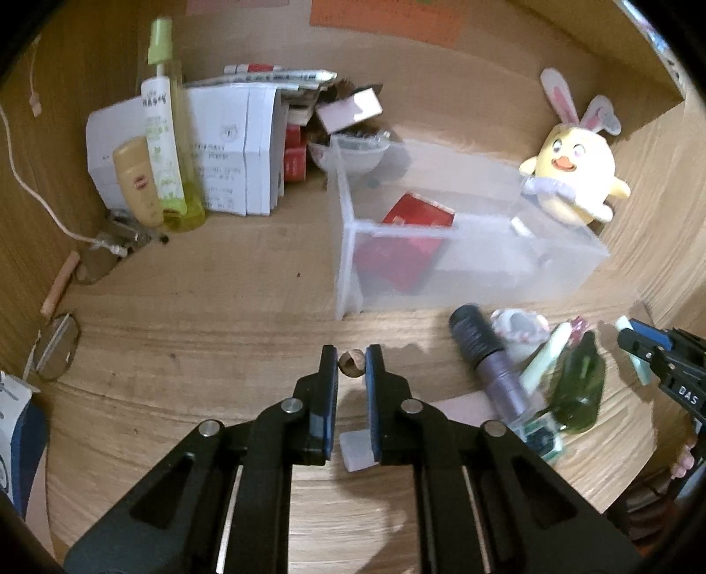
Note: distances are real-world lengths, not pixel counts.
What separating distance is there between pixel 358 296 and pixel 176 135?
0.209 metres

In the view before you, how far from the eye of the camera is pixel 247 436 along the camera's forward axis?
0.218 ft

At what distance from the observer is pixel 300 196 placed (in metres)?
0.297

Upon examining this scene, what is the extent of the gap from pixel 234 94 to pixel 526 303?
1.054 feet

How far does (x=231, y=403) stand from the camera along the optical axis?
136 millimetres

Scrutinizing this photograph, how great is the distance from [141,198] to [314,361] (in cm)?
23.5

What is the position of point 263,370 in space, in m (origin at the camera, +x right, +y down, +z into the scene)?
(-0.055, 0.052, 0.154)

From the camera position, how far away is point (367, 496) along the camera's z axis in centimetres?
10.9

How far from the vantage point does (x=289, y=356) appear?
0.534 feet

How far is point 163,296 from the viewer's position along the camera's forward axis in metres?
0.180

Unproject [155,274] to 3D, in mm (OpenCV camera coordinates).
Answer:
(-175, -9, 194)

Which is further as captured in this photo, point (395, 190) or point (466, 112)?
point (466, 112)

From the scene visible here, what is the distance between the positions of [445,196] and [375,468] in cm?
28.7

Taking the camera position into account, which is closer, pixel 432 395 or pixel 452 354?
pixel 432 395

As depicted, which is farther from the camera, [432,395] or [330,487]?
[432,395]

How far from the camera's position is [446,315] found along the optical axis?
0.199m

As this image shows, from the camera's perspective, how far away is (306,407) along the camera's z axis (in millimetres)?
77

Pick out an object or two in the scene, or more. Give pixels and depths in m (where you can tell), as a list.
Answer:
- pink tube [468, 409]: 0.137 m
- purple-black bottle [490, 358]: 0.142 m
- clear plastic bin [463, 261]
- tall yellow-green spray bottle [170, 146]: 0.174 m
- red box [410, 247]: 0.145 m
- tan bottle [136, 181]: 0.186 m
